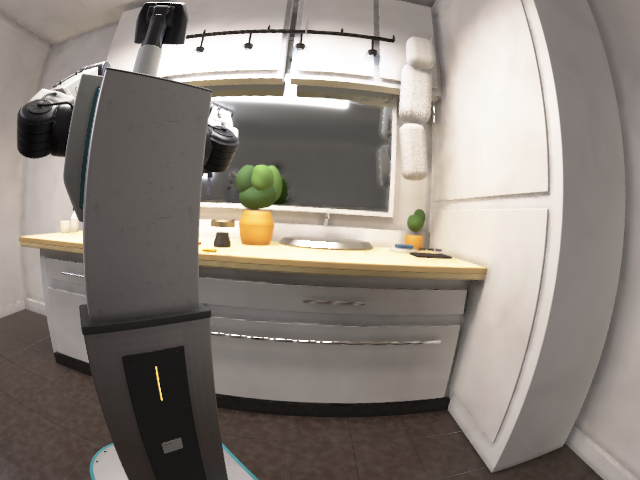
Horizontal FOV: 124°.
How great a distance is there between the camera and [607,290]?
81.3cm

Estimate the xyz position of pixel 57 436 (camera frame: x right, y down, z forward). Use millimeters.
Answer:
(-1244, 931, 768)

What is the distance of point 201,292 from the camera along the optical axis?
132.6cm

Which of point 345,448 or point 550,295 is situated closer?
point 550,295

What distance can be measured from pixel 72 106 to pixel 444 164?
74.92 inches

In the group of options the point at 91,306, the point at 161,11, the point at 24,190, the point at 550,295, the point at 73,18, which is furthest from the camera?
the point at 24,190

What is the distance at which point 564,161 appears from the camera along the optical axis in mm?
761

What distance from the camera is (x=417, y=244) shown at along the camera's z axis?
186.9 centimetres

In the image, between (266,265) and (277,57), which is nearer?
(266,265)

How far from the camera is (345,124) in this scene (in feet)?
6.28

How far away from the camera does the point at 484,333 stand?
1197 millimetres

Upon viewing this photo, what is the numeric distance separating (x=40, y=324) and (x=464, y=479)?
3311 millimetres

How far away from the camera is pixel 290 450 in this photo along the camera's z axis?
1.12 m

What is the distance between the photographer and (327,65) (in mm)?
1670

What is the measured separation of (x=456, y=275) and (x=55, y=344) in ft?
8.19

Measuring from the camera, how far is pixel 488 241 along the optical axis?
4.087 feet

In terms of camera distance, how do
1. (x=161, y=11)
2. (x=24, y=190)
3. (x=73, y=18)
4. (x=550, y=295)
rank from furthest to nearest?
(x=24, y=190)
(x=73, y=18)
(x=550, y=295)
(x=161, y=11)

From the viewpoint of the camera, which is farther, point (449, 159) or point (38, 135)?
point (449, 159)

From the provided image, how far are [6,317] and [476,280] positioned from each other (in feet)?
12.74

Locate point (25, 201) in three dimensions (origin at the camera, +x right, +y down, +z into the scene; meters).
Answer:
(-2.987, -0.391, 1.905)

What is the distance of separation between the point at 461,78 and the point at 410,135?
0.50 m

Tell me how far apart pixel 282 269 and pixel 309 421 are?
0.85 m

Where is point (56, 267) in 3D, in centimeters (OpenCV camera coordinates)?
(-160.7, 16.8, 128.7)
